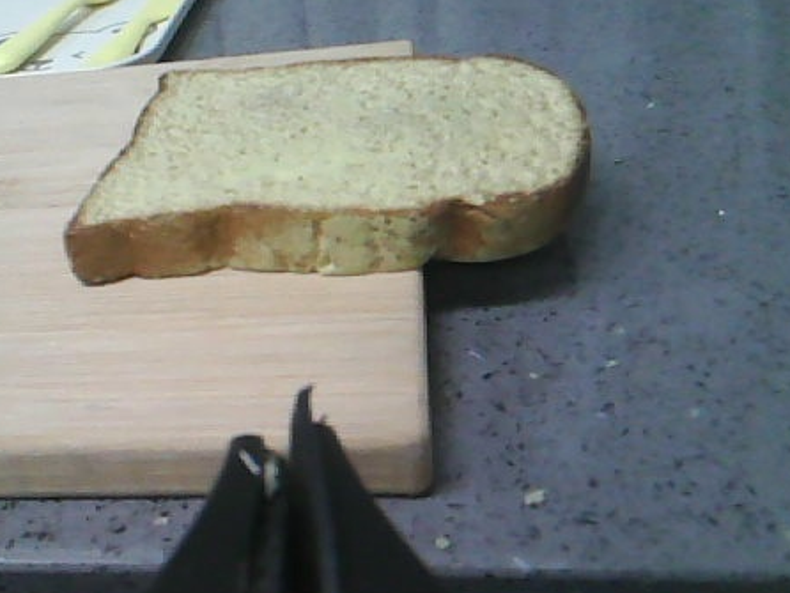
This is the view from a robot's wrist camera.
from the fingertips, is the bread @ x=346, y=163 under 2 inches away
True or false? false
